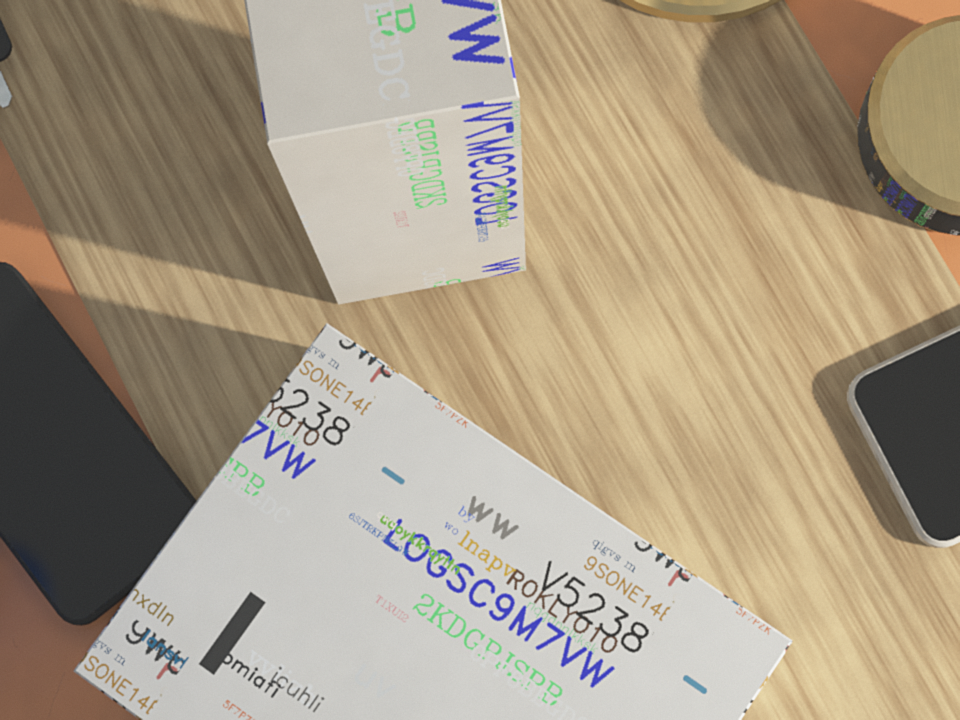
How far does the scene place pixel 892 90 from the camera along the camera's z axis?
2.483 feet

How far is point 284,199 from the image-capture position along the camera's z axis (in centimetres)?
79.2

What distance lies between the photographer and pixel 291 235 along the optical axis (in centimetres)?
78.9

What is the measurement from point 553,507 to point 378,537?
0.215 feet

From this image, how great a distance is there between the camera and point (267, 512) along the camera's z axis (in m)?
0.71

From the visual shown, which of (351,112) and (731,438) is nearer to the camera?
(351,112)

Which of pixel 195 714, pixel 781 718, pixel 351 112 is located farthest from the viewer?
pixel 781 718

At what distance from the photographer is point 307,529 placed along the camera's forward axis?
2.310ft

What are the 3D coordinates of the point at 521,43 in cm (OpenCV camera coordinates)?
(1.7, -13.3, 80.3)

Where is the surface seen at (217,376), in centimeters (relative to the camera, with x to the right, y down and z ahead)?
(-10.7, 0.7, 77.7)

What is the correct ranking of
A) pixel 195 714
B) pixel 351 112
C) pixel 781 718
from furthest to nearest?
pixel 781 718, pixel 195 714, pixel 351 112

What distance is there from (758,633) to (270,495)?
186 mm

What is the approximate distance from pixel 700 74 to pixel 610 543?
21.6 centimetres

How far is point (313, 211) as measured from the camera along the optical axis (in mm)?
654

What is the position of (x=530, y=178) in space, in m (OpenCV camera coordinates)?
(0.021, -0.075, 0.791)

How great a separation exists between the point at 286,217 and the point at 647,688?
0.25 meters

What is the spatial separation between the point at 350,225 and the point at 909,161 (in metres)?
0.23

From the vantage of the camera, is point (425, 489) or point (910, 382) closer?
point (425, 489)

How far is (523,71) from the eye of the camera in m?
0.80

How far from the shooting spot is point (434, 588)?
2.290ft

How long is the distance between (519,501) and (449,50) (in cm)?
19.1

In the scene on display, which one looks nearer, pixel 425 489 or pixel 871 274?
pixel 425 489

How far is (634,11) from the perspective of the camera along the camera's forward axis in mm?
805
